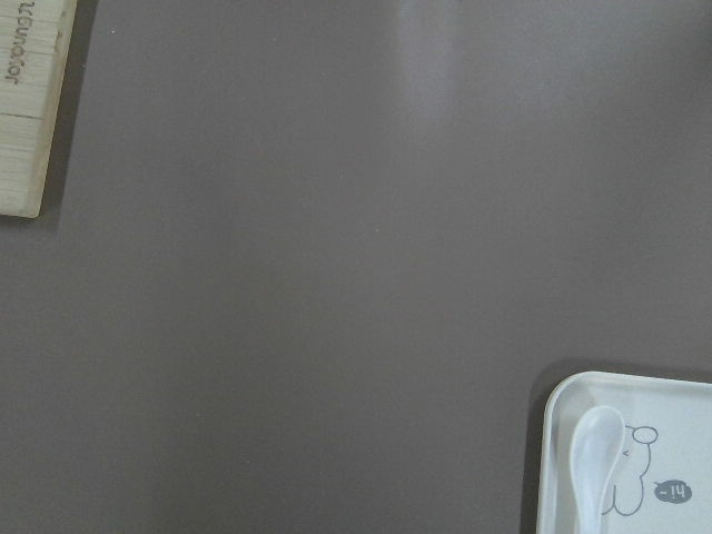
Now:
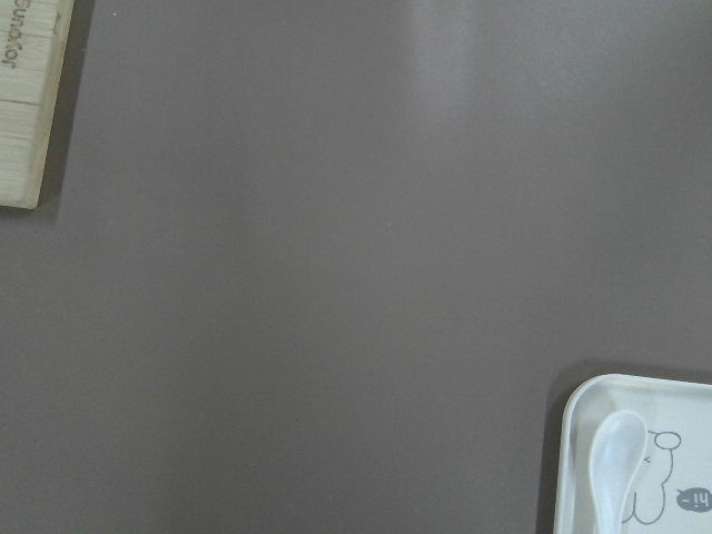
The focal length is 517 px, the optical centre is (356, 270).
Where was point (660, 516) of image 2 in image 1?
[639, 508]
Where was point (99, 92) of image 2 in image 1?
[98, 106]
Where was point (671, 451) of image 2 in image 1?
[648, 445]
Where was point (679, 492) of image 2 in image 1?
[656, 484]
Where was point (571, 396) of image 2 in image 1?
[552, 393]
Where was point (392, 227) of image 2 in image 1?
[380, 233]
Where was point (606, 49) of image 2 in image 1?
[583, 62]
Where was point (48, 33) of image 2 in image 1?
[49, 51]
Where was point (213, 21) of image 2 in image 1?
[207, 38]
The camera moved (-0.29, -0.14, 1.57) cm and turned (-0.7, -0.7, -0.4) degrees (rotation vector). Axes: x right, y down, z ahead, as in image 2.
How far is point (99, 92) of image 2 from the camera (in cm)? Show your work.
Same point in image 1: (98, 106)
Lens distortion: small
Without the rotation = (98, 106) rotated by (0.7, 0.7, 0.4) degrees = (106, 98)
Shift in x = 106 - 99 = 7 px, too small to triangulate
Depth by eye ≈ 34.4 cm
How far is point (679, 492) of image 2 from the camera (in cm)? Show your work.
Same point in image 1: (656, 484)
Lens distortion: small
Without the rotation = (656, 484) rotated by (0.7, 0.7, 0.4) degrees = (661, 480)
Shift in x = 661 - 679 = -18 px
Pixels from centre = 661 - 356 = 305 px
Depth = (focal length · move right - pixels from centre · move ahead) / shift = (517 · (-0.29) - 305 · 1.57) / (-18) = (-149.93 - 478.85) / (-18) = -628.78 / (-18) = 34.9 cm
